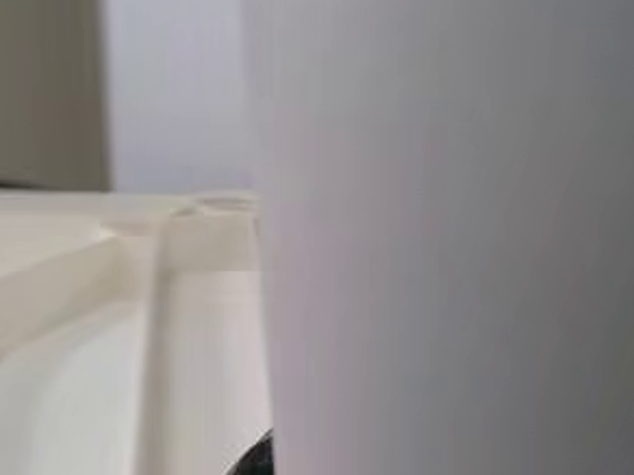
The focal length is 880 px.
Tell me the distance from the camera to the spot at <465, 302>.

about 5.0 cm

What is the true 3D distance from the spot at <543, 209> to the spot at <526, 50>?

about 0.8 cm

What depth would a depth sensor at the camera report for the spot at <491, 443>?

about 5.1 cm

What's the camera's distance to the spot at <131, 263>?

about 48.2 cm

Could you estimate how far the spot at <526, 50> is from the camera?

about 4.6 cm

